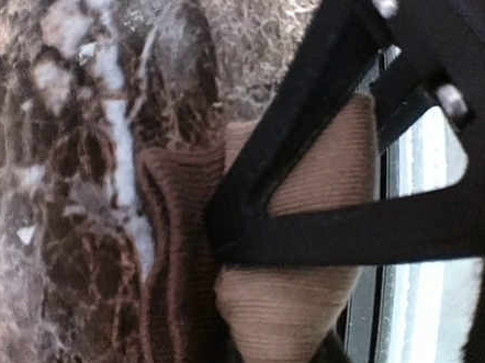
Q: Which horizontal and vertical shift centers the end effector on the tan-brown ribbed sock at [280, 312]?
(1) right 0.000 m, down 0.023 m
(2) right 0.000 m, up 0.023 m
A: (2) right 0.000 m, up 0.023 m
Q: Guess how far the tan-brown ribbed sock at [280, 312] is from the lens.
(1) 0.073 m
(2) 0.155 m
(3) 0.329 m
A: (1) 0.073 m
